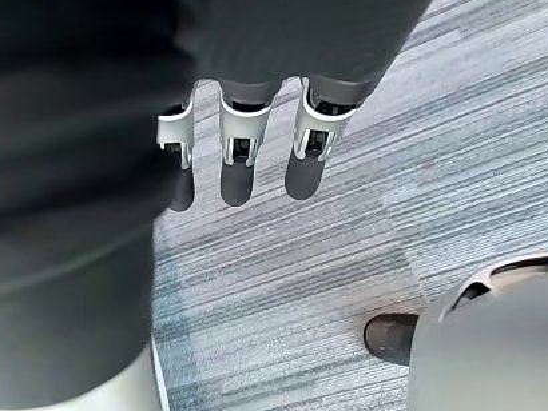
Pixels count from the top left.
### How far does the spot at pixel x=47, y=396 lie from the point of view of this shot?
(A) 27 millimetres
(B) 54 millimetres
(B)

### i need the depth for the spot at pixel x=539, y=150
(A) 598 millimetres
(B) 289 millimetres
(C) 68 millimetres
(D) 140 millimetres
(A)

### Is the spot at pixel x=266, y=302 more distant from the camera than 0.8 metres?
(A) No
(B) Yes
(A)

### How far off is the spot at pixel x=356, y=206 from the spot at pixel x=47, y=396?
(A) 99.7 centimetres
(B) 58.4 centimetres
(B)

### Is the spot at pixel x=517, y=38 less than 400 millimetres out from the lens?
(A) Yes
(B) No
(B)

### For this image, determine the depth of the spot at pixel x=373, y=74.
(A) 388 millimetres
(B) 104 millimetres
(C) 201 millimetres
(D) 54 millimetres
(B)

